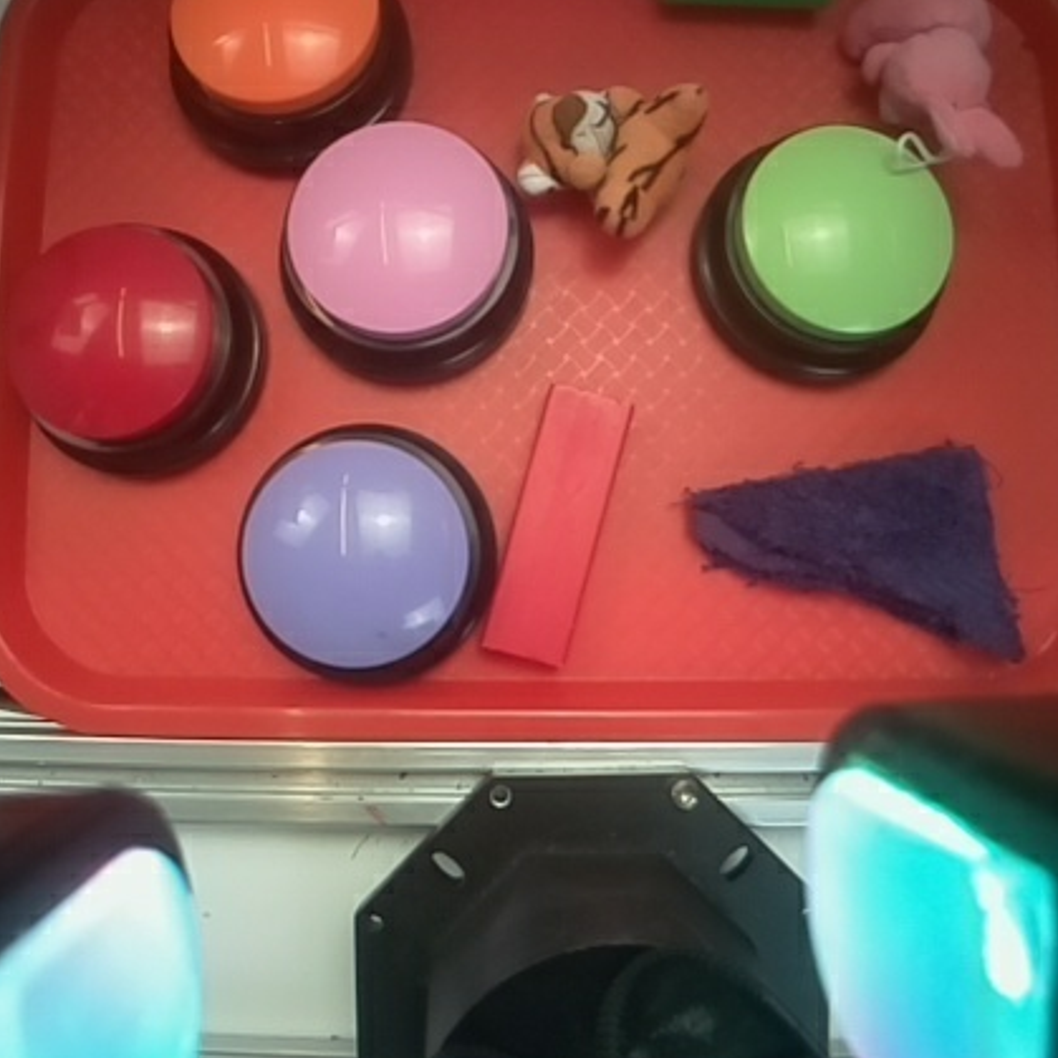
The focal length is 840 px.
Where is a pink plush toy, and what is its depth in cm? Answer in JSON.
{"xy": [935, 56], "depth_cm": 26.7}
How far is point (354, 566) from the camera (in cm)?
26.9
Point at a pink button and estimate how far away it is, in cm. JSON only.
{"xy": [407, 233], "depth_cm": 27.0}
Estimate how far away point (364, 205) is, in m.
0.27
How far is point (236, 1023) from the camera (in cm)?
29.3
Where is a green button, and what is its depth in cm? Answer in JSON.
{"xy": [839, 238], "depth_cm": 26.2}
